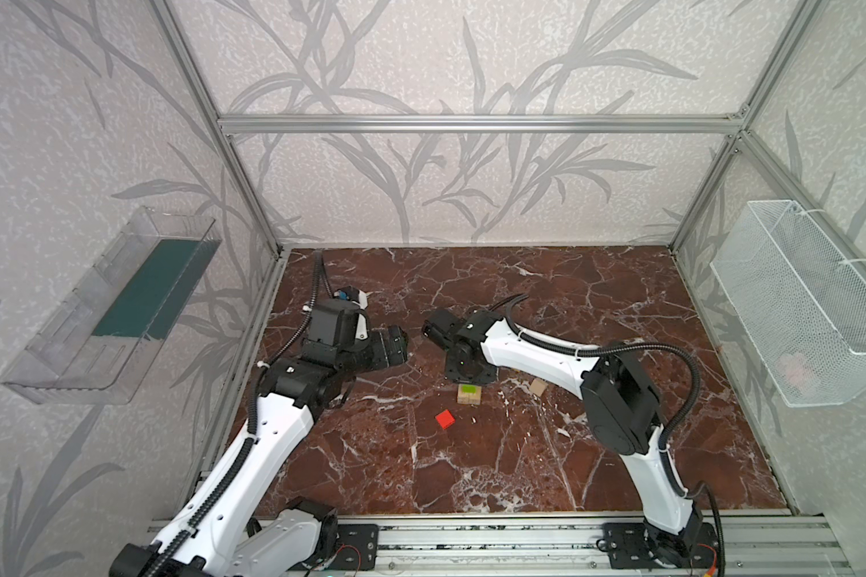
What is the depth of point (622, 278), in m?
1.18
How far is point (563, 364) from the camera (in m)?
0.57
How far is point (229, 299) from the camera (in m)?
1.06
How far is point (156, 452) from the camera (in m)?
0.80
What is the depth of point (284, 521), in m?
0.61
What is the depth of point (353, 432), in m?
0.89
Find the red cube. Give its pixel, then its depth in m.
(445, 418), 0.904 m
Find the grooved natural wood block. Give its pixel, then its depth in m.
(466, 394), 0.913 m
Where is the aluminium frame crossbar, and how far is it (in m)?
(227, 124), 0.956 m
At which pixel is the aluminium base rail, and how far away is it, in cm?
(500, 544), 76.6 cm
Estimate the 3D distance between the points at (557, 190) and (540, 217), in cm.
9.6
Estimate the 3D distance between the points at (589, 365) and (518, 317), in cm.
54.6
